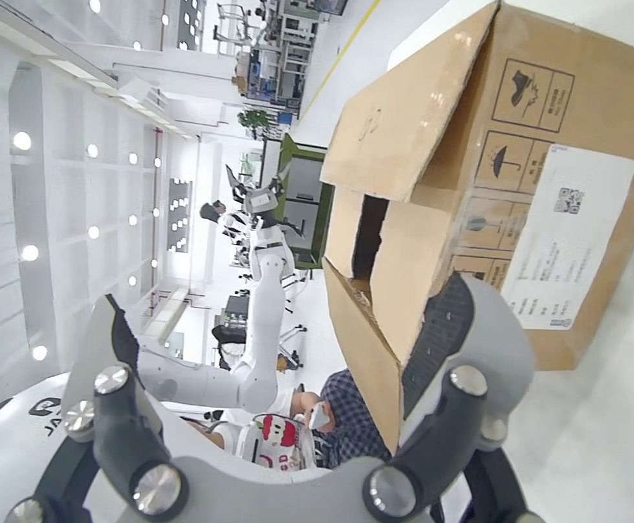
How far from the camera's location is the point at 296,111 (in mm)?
5854

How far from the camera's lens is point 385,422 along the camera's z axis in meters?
0.288

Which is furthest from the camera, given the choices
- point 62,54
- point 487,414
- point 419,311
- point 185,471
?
point 62,54

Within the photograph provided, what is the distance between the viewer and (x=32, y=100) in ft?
12.122

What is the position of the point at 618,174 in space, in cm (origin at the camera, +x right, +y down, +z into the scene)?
(20.4, -6.0, 21.5)

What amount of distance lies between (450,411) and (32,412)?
0.467 metres

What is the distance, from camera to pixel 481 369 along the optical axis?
0.079 m

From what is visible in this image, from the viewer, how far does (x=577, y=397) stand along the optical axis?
264 mm

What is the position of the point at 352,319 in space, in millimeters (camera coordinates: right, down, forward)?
(39, 69, 371)

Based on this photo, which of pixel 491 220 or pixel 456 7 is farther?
pixel 456 7

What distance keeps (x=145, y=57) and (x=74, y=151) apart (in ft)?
6.548

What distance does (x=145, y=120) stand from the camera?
6.293 meters

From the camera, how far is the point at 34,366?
4.071 m

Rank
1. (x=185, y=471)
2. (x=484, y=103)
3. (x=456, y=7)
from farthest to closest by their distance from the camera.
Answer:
(x=456, y=7) > (x=484, y=103) > (x=185, y=471)

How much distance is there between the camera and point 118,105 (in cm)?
543.7

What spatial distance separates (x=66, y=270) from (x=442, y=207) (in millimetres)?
5871

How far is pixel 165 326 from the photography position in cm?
617.4

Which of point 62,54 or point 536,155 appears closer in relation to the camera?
point 536,155

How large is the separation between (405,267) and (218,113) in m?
7.181

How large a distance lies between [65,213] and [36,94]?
1.644 m

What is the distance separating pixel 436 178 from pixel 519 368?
0.174 metres

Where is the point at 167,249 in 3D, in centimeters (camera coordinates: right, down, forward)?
(-334.2, -25.9, 660.1)

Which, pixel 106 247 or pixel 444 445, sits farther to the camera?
pixel 106 247
